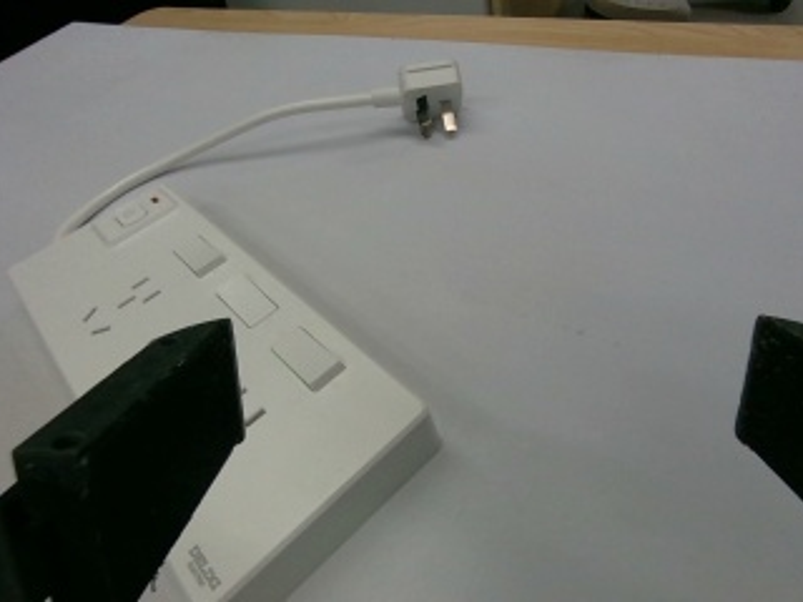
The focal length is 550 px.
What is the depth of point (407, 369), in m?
0.21
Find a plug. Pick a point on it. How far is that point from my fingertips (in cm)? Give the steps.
Where the fingertips would meet: at (483, 332), depth ~ 11.2 cm
Plug: at (432, 86), depth ~ 30.5 cm
Forward = object depth - fingertip depth = 30.5 - 11.2 = 19.3 cm
Right of the fingertips ~ -1.3 cm
Down from the fingertips ~ -12.6 cm
Total distance = sqrt(forward**2 + right**2 + down**2) = sqrt(19.3**2 + (-1.3)**2 + (-12.6)**2) = 23.1 cm
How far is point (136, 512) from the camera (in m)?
0.07
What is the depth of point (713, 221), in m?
0.24
